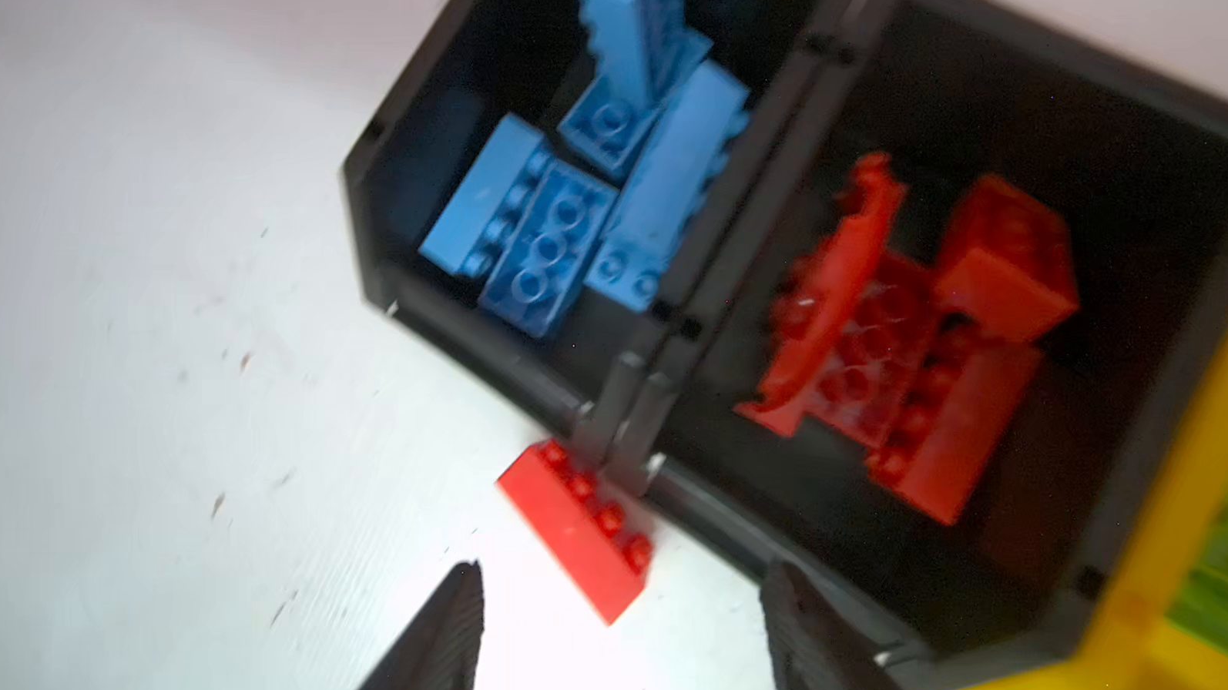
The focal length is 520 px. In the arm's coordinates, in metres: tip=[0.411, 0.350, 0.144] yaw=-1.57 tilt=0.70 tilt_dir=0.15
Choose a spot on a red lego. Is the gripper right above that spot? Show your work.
Red lego: pixel (576, 522)
Spot straight below the gripper: (661, 516)
Offset right in the picture: about -0.034 m
Offset up in the picture: about -0.005 m
Picture right, in the arm's axes = (cos(yaw), sin(yaw)) = (cos(-1.57), sin(-1.57)) = (0.001, -1.000)
Picture up, in the arm's axes = (-sin(yaw), cos(yaw)) = (1.000, 0.001)
Move = offset right * picture right + offset up * picture up = -0.034 * (0.001, -1.000) + (-0.005) * (1.000, 0.001) = (-0.005, 0.034) m
Goal = tip + move = (0.411, 0.350) + (-0.005, 0.034) = (0.406, 0.384) m
Distance to move = sqrt((-0.005)^2 + 0.034^2) = 0.034 m
Lined up (within 0.02 m)? 0.034 >= 0.02, so no
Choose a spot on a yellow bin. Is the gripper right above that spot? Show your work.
Yellow bin: pixel (1166, 676)
Spot straight below the gripper: (661, 516)
Offset right in the picture: about 0.177 m
Offset up in the picture: about -0.052 m
Picture right, in the arm's axes = (cos(yaw), sin(yaw)) = (cos(-1.57), sin(-1.57)) = (0.001, -1.000)
Picture up, in the arm's axes = (-sin(yaw), cos(yaw)) = (1.000, 0.001)
Move = offset right * picture right + offset up * picture up = 0.177 * (0.001, -1.000) + (-0.052) * (1.000, 0.001) = (-0.052, -0.177) m
Goal = tip + move = (0.411, 0.350) + (-0.052, -0.177) = (0.359, 0.173) m
Distance to move = sqrt((-0.052)^2 + (-0.177)^2) = 0.184 m
Lined up (within 0.02 m)? 0.184 >= 0.02, so no
